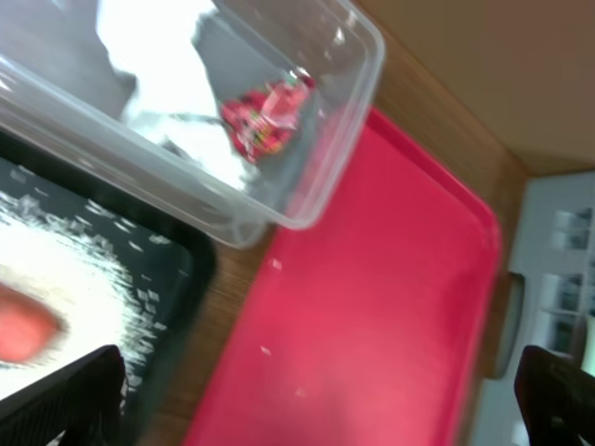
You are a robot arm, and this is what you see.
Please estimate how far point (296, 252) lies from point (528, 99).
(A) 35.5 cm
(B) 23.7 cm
A
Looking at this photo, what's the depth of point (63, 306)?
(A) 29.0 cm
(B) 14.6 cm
A
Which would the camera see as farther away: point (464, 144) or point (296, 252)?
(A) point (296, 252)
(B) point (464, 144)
B
